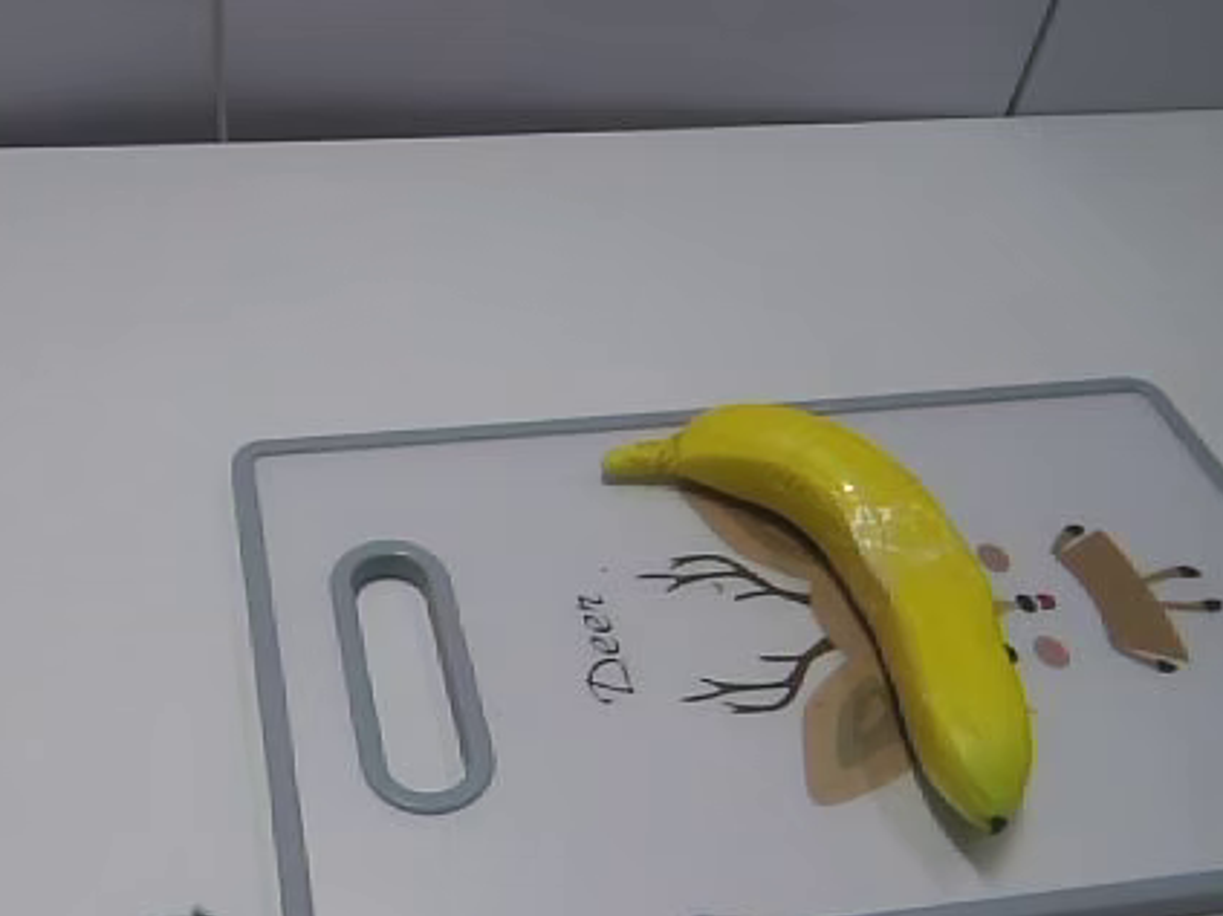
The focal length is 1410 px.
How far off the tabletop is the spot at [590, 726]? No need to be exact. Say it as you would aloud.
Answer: zero centimetres
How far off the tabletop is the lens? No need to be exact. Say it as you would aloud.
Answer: thirty-four centimetres
